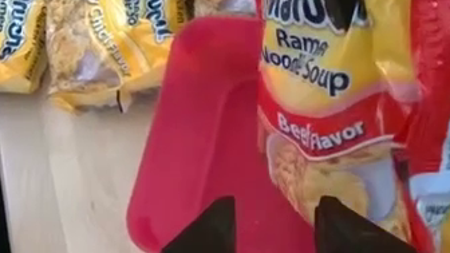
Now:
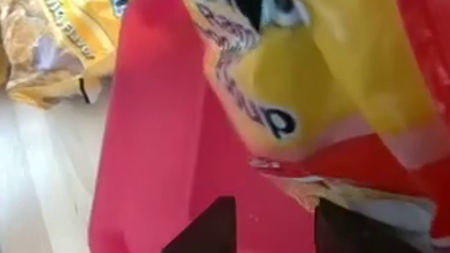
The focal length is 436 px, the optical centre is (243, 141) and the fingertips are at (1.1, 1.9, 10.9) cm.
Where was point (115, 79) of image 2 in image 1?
[161, 91]
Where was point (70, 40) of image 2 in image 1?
[112, 58]
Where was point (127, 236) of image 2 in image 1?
[155, 224]
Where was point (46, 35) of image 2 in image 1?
[90, 51]
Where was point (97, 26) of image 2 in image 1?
[137, 48]
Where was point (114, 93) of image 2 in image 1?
[159, 101]
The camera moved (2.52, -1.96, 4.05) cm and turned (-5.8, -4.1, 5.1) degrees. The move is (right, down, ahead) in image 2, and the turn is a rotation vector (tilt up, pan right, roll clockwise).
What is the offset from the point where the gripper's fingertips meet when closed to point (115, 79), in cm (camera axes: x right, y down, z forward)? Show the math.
Same point in image 1: (161, 91)
Lens distortion: small
Corrected for the turn = (161, 91) rotated by (5.8, 4.1, -5.1) degrees = (186, 53)
Parallax in x = 186 - 115 = 71 px
Pixels from centre = 186 - 243 = -57 px
Depth = (focal length * move right - pixels from centre * move ahead) / parallax = (436 * 2.52 - (-57) * 4.05) / 71 = (1098.72 - (-230.85)) / 71 = 1329.57 / 71 = 18.7 cm
Right of the camera = (x - centre x) * depth / focal length = (115 - 243) * 18.7 / 436 = -5.5 cm
Down from the camera = (y - centre y) * depth / focal length = (79 - 141) * 18.7 / 436 = -2.7 cm
From the fingertips = (right, down, depth) - fingertips = (-5.5, -2.7, 18.7) - (1.1, 1.9, 10.9) = (-6.6, -4.6, 7.8) cm
Is that point where the fingertips would close? no
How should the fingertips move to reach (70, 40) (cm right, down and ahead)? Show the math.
Same point in image 1: (112, 58)
Lens distortion: small
Corrected for the turn = (112, 58) rotated by (5.8, 4.1, -5.1) degrees = (134, 24)
Parallax in x = 134 - 70 = 64 px
Pixels from centre = 134 - 243 = -109 px
Depth = (focal length * move right - pixels from centre * move ahead) / parallax = (436 * 2.52 - (-109) * 4.05) / 64 = (1098.72 - (-441.45)) / 64 = 1540.17 / 64 = 24.1 cm
Right of the camera = (x - centre x) * depth / focal length = (70 - 243) * 24.1 / 436 = -9.6 cm
Down from the camera = (y - centre y) * depth / focal length = (40 - 141) * 24.1 / 436 = -5.6 cm
From the fingertips = (right, down, depth) - fingertips = (-9.6, -5.6, 24.1) - (1.1, 1.9, 10.9) = (-10.7, -7.5, 13.2) cm
Is that point where the fingertips would close? no
